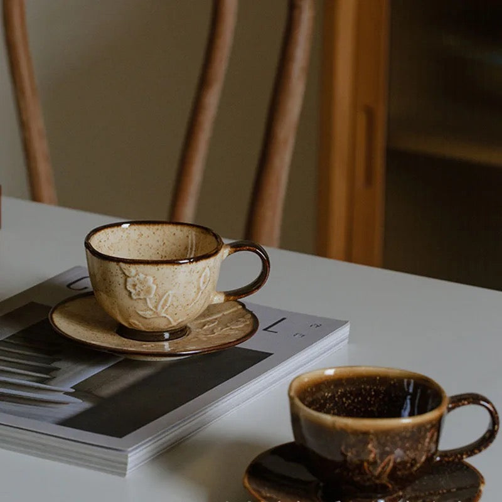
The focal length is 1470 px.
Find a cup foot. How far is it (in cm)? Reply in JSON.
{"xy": [152, 334], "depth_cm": 105.4}
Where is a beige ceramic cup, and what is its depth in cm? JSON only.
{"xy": [161, 275], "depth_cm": 102.1}
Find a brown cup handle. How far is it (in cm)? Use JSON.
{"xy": [483, 438], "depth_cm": 86.2}
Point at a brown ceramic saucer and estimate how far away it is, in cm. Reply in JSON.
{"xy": [197, 339], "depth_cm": 105.4}
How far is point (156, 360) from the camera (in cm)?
104.4
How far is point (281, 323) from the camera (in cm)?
113.1
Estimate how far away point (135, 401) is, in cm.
97.6
